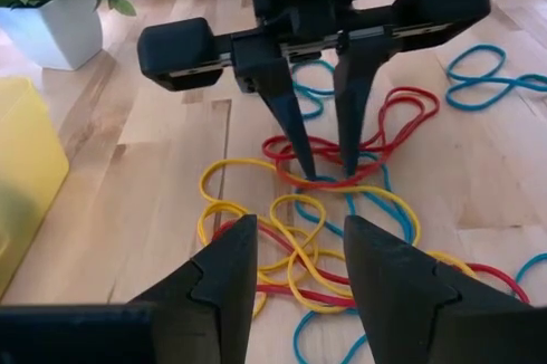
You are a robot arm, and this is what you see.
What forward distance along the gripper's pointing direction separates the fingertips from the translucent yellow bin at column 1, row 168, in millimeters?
86
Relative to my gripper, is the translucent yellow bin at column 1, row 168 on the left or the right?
left
